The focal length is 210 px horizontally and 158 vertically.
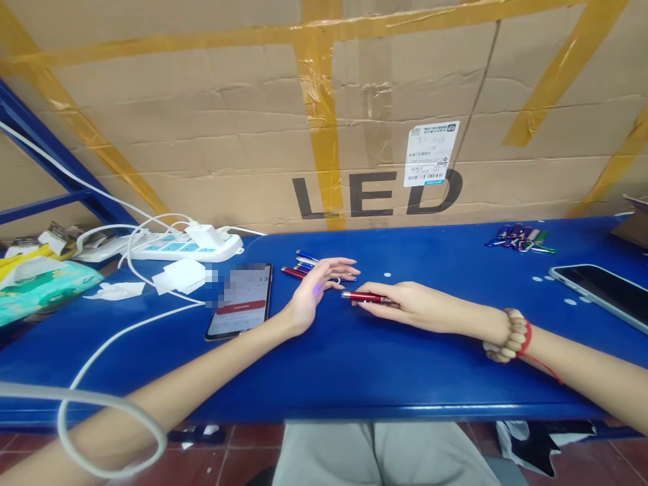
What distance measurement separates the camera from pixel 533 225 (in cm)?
42.4

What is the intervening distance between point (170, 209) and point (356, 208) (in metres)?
0.401

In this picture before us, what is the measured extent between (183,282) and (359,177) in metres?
0.401

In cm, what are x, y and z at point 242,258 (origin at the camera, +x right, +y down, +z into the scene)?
(-16.0, 4.1, 42.5)

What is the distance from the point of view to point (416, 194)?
0.425 m

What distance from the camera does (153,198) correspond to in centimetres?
45.1

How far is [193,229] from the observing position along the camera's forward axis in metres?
0.394

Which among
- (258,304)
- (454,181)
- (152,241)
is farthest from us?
(152,241)

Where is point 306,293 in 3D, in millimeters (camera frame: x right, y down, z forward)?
(-18, 69, 222)

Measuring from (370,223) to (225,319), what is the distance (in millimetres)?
366

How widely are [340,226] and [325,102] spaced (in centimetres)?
28.8

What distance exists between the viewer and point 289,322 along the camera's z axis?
21.6 cm

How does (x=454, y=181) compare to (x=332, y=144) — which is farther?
(x=454, y=181)

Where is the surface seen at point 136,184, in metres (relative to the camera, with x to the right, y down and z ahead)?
(-0.362, -0.150, 0.426)

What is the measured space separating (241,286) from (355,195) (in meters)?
0.311

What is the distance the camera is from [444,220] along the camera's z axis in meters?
0.467

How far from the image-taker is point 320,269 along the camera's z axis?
0.236 meters

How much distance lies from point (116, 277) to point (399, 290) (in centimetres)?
54.2

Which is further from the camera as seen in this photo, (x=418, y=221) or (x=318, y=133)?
(x=418, y=221)

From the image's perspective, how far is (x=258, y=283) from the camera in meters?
0.344

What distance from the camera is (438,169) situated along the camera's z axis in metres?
0.385

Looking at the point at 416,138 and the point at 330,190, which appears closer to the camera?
the point at 416,138

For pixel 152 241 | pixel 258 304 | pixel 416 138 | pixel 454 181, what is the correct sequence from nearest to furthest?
1. pixel 258 304
2. pixel 416 138
3. pixel 454 181
4. pixel 152 241
